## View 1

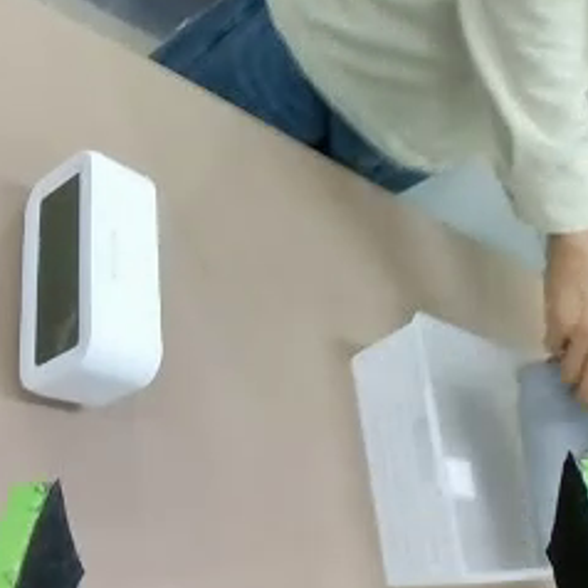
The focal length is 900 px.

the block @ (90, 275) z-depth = 46 cm
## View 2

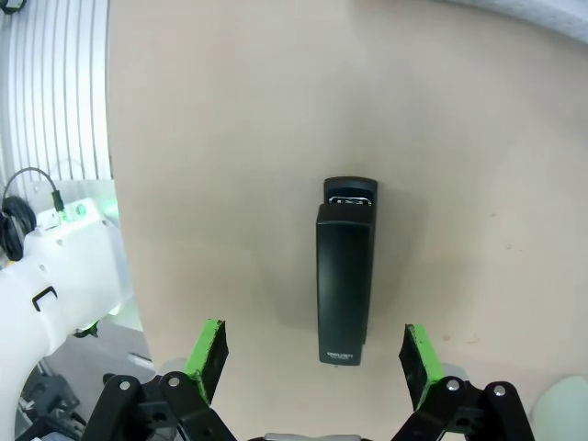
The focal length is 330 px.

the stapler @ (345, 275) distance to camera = 17 cm
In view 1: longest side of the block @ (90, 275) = 14 cm
